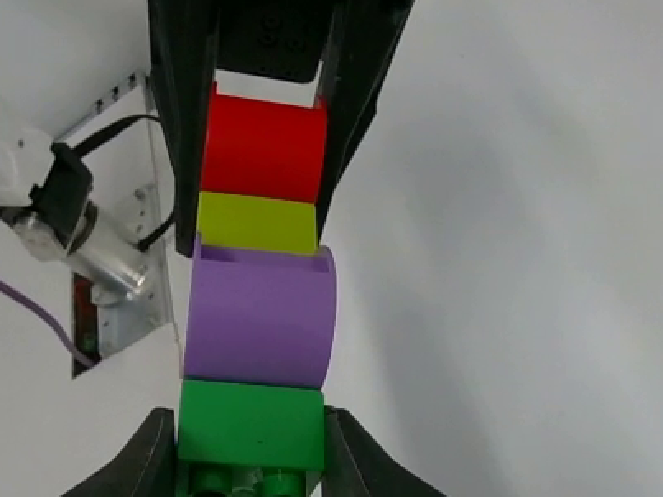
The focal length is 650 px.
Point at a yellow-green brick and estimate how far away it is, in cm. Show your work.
Pixel: (231, 219)
Opposite edges: (197, 217), (315, 230)
Apparent span = √((315 − 197)² + (230 − 217)²) = 119 px
True span ≈ 3.1 cm
Distance = focal length × true span / apparent span = 650 × 3.1 / 119 = 16.9 cm
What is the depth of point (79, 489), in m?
0.097
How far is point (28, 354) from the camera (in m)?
0.716
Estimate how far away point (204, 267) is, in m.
0.141
